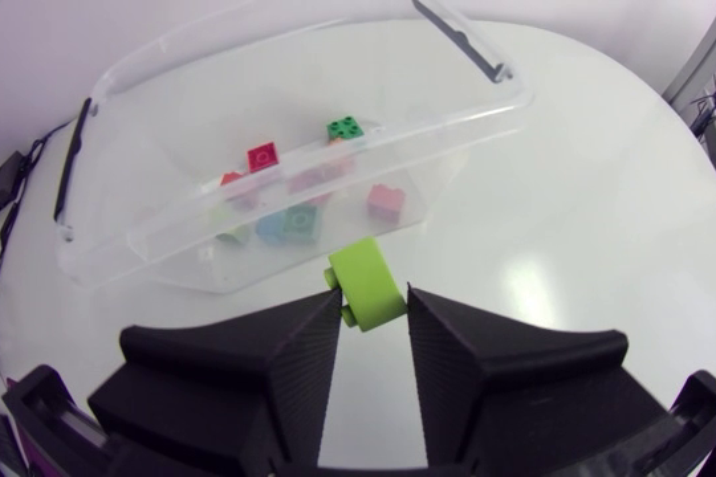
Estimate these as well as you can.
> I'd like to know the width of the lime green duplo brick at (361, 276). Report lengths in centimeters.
1.9 centimeters
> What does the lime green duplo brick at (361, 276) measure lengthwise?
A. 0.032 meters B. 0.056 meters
A.
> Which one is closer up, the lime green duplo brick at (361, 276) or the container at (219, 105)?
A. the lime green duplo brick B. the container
A.
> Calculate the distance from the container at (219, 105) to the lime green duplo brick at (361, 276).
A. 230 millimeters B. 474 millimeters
A.
